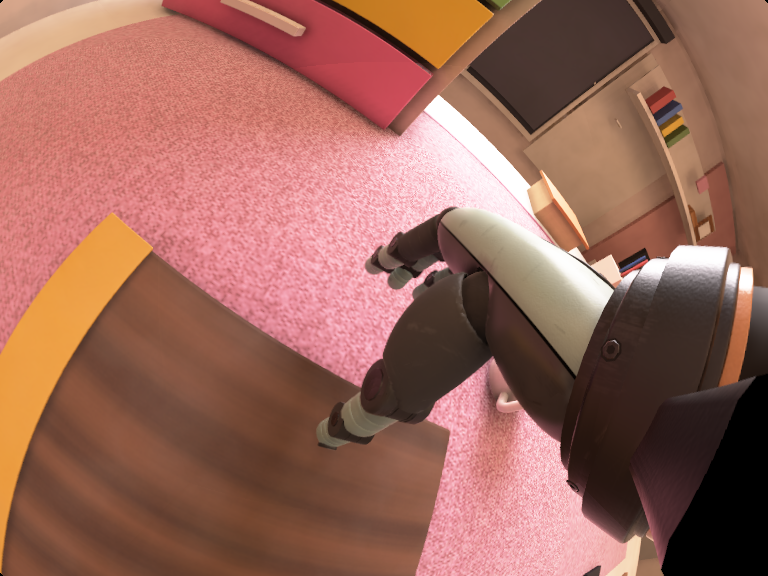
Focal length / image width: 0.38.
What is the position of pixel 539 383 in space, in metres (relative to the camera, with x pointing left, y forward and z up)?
(-0.032, 0.051, -0.020)

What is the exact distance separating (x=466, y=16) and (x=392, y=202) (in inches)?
12.22

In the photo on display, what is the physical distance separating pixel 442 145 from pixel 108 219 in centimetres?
63.0

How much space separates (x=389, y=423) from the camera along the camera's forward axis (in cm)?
10.2

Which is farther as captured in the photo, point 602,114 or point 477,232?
point 602,114

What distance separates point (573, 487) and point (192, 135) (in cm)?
35.9

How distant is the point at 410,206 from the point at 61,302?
0.389m

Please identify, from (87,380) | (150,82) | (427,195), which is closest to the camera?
(87,380)

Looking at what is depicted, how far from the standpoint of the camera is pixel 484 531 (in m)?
0.220

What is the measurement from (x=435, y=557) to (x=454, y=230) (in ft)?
0.922

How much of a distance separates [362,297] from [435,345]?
194 mm

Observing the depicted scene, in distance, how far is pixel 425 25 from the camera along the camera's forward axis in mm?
294

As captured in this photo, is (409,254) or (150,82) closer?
(409,254)

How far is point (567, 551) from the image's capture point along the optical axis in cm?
27.5

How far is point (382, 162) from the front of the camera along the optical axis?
1.308 feet

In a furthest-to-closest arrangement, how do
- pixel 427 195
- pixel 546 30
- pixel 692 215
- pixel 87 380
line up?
pixel 692 215 > pixel 546 30 > pixel 427 195 > pixel 87 380

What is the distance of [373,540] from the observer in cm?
13.6

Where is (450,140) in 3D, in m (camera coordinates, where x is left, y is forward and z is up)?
(-0.168, 0.648, 0.372)

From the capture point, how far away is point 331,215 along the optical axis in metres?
0.290

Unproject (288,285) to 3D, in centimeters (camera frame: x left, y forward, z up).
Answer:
(7.8, 22.7, 0.2)

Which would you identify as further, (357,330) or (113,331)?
(357,330)

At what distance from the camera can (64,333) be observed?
0.083m

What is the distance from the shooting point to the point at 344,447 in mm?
160
